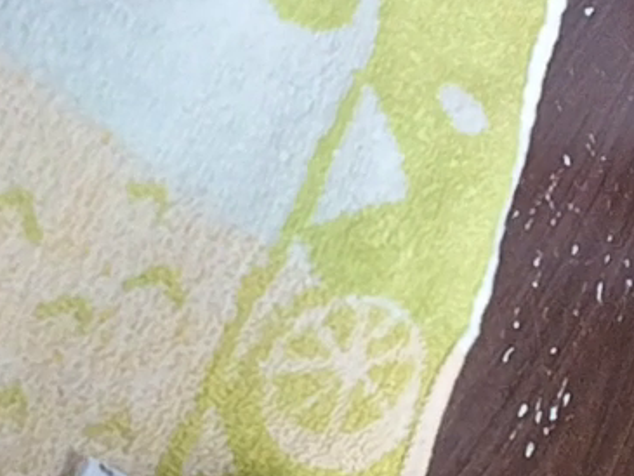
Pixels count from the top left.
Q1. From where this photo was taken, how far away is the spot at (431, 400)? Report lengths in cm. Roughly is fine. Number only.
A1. 12

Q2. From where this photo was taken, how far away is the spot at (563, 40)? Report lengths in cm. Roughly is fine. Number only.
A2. 19

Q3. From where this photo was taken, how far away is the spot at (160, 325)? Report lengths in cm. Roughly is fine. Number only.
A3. 9

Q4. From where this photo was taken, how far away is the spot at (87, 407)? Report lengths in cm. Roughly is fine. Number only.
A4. 8

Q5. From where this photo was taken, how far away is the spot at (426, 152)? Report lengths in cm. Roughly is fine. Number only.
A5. 12

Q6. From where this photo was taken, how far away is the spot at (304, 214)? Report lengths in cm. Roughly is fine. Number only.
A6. 11

